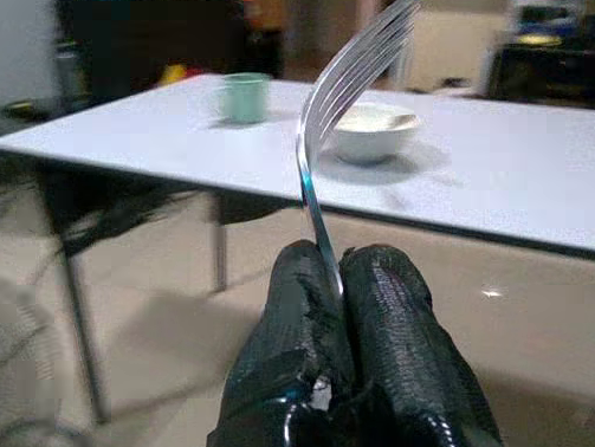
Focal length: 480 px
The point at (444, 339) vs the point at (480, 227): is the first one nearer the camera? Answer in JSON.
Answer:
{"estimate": true}
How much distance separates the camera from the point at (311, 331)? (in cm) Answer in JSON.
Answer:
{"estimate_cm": 6.7}
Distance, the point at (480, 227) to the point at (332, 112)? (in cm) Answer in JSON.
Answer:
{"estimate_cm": 39.7}
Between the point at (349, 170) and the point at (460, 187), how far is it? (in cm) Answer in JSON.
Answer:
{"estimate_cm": 13.6}
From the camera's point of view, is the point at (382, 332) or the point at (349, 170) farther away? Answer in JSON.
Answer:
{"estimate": "point at (349, 170)"}
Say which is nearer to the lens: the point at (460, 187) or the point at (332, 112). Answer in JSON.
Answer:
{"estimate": "point at (332, 112)"}
